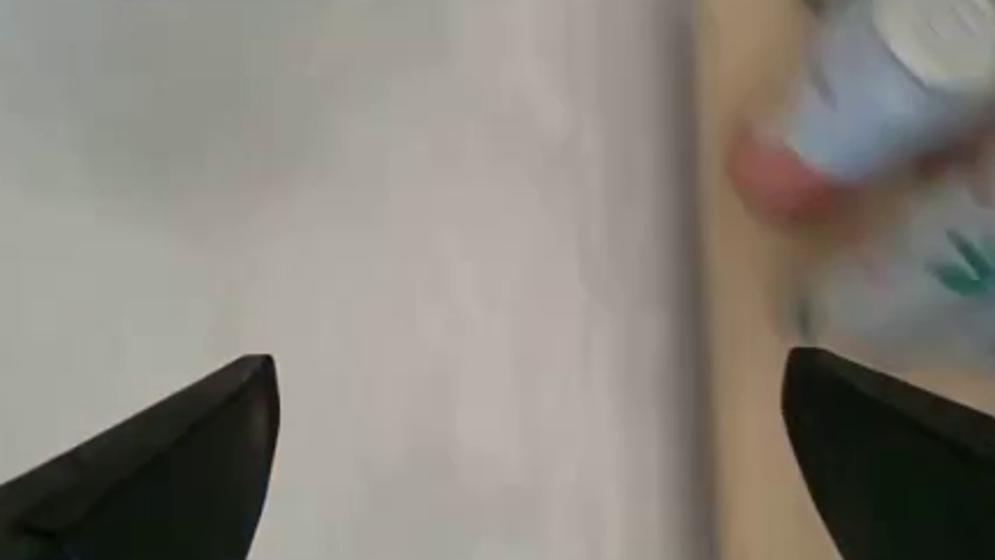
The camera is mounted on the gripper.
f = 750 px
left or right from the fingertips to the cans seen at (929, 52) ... right
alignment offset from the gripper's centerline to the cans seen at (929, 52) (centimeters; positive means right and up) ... (14, 4)
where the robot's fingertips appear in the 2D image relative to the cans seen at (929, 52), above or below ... below
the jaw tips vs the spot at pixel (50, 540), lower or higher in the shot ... higher
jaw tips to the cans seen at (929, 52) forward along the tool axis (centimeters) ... 16
